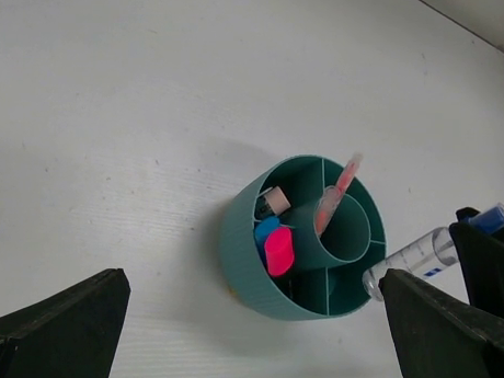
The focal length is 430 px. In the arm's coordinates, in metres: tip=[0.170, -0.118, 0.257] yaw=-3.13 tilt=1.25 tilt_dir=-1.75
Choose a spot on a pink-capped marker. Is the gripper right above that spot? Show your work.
Pink-capped marker: at (279, 251)
Where the gripper would land: (113, 330)
Offset right in the picture ~ 0.095 m
Offset up in the picture ~ 0.055 m
Picture right, in the arm's axes = (cos(yaw), sin(yaw)) = (cos(-3.13), sin(-3.13)) = (-1.000, -0.012)
Picture up, in the arm's axes = (-sin(yaw), cos(yaw)) = (0.012, -1.000)
Move = offset right * picture right + offset up * picture up = 0.095 * (-1.000, -0.012) + 0.055 * (0.012, -1.000) = (-0.094, -0.056) m
Target = tip + move = (0.170, -0.118) + (-0.094, -0.056) = (0.076, -0.174) m
Distance to move = sqrt((-0.094)**2 + (-0.056)**2) = 0.109 m
Lined up (within 0.02 m)? 0.109 >= 0.02, so no
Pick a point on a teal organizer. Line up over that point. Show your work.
Teal organizer: at (323, 287)
Where the gripper would land: (113, 330)
Offset right in the picture ~ 0.154 m
Offset up in the picture ~ 0.036 m
Picture right, in the arm's axes = (cos(yaw), sin(yaw)) = (cos(-3.13), sin(-3.13)) = (-1.000, -0.012)
Picture up, in the arm's axes = (-sin(yaw), cos(yaw)) = (0.012, -1.000)
Move = offset right * picture right + offset up * picture up = 0.154 * (-1.000, -0.012) + 0.036 * (0.012, -1.000) = (-0.154, -0.038) m
Target = tip + move = (0.170, -0.118) + (-0.154, -0.038) = (0.016, -0.156) m
Distance to move = sqrt((-0.154)**2 + (-0.038)**2) = 0.159 m
Lined up before moving (within 0.02 m)? 0.159 >= 0.02, so no
